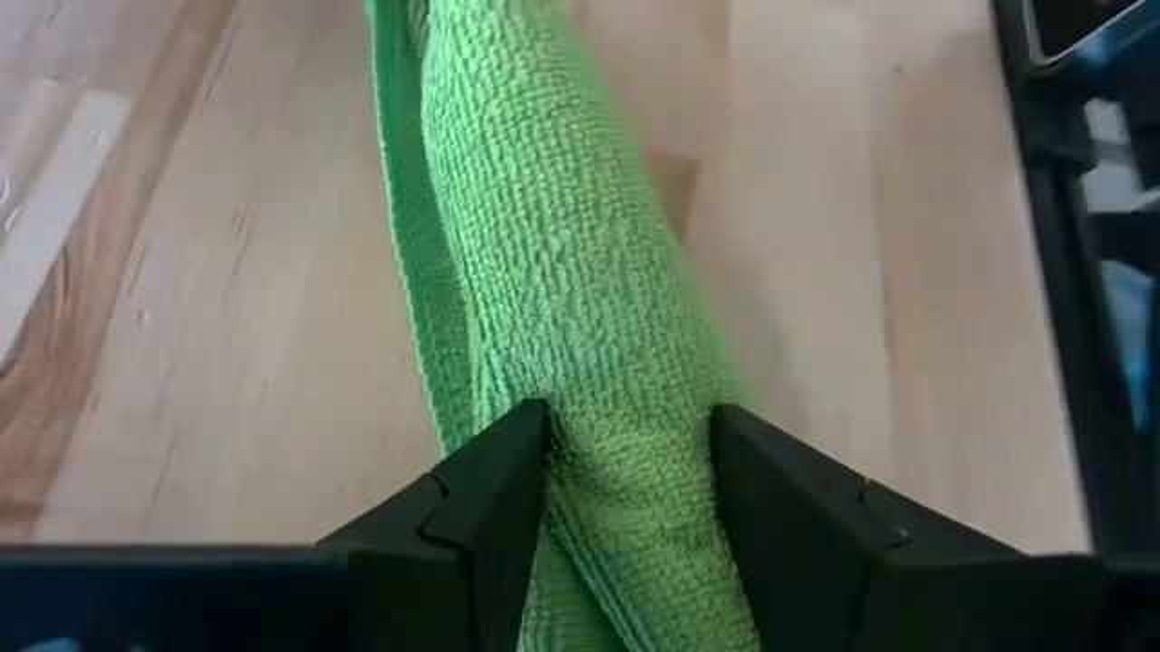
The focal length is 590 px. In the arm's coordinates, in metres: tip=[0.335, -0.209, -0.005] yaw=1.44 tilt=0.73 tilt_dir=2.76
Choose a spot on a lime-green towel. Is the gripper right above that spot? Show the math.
Lime-green towel: pixel (557, 316)
Going straight down, the gripper lands at: (639, 433)
Gap right in the image: about -0.017 m
Gap up in the image: about 0.019 m
Image right, in the arm's axes = (cos(yaw), sin(yaw)) = (cos(1.44), sin(1.44)) = (0.130, 0.991)
Image up, in the arm's axes = (-sin(yaw), cos(yaw)) = (-0.991, 0.130)
Move = gap right * image right + gap up * image up = -0.017 * (0.130, 0.991) + 0.019 * (-0.991, 0.130) = (-0.021, -0.014) m
Goal = tip + move = (0.335, -0.209) + (-0.021, -0.014) = (0.314, -0.223) m
Distance to move = sqrt((-0.021)^2 + (-0.014)^2) = 0.025 m
Lined up (within 0.02 m)? 0.025 >= 0.02, so no
